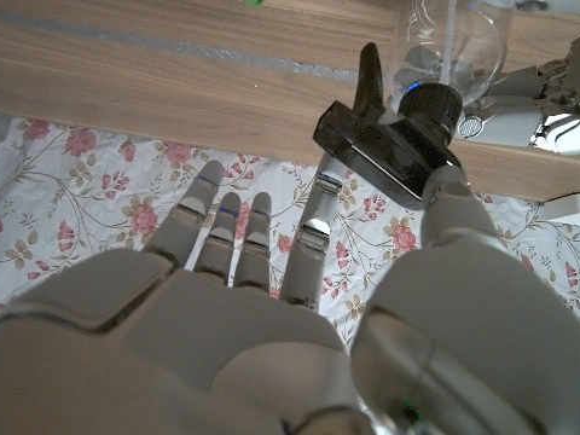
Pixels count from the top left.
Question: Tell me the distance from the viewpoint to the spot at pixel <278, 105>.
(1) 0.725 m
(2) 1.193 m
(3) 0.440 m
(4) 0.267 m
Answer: 3

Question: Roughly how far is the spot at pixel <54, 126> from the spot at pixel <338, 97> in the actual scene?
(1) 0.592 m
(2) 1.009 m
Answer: 1

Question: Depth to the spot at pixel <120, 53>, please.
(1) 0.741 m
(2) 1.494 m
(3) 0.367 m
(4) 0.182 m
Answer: 3

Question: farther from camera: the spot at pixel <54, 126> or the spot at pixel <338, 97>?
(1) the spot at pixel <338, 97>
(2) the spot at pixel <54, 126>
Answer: 2

